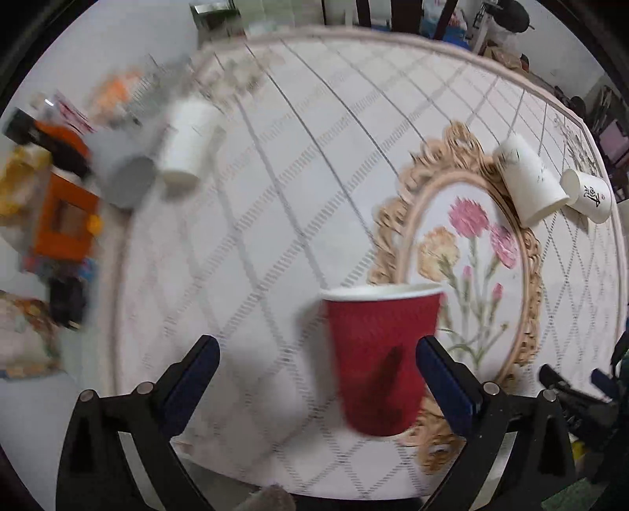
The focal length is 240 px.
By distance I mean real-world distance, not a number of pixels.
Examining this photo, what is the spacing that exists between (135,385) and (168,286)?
0.15 meters

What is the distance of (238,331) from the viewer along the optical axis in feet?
0.72

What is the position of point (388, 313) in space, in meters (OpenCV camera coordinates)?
(0.049, 0.032, 0.156)

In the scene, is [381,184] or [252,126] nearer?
[381,184]

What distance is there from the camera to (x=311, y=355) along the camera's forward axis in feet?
0.69

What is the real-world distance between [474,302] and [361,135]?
0.712ft

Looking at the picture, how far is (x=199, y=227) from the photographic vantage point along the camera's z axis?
0.24 m

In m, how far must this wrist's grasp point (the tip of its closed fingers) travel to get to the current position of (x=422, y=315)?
0.08

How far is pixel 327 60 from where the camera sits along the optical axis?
27.3 cm

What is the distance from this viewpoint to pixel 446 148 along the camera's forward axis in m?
0.23

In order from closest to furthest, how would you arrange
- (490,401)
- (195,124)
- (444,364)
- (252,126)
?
(490,401), (444,364), (195,124), (252,126)

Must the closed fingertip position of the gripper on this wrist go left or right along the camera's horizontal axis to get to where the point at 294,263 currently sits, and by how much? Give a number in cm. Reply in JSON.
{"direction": "left", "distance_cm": 2.0}

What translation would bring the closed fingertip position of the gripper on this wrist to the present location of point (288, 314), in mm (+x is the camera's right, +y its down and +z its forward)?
(-26, 10, 89)

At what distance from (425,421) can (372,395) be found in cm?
9.2

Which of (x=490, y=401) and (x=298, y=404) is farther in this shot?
(x=298, y=404)

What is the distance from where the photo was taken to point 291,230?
0.23 m

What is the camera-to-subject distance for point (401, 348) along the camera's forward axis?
15.6cm

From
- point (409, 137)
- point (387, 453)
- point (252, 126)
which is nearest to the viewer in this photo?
point (387, 453)

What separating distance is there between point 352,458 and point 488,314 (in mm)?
203

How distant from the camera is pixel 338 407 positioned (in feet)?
0.66

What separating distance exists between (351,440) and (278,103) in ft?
1.32

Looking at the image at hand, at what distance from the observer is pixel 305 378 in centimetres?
20.8

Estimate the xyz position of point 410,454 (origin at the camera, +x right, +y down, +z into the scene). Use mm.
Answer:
(99, 197, 181)

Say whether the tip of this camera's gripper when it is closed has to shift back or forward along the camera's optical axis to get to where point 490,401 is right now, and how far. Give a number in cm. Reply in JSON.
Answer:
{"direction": "back", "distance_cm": 7.3}

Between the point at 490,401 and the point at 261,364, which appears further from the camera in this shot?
the point at 261,364

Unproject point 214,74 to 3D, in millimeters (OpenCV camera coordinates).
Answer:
(-179, -337, 296)

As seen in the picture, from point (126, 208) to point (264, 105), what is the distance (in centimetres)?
24.6
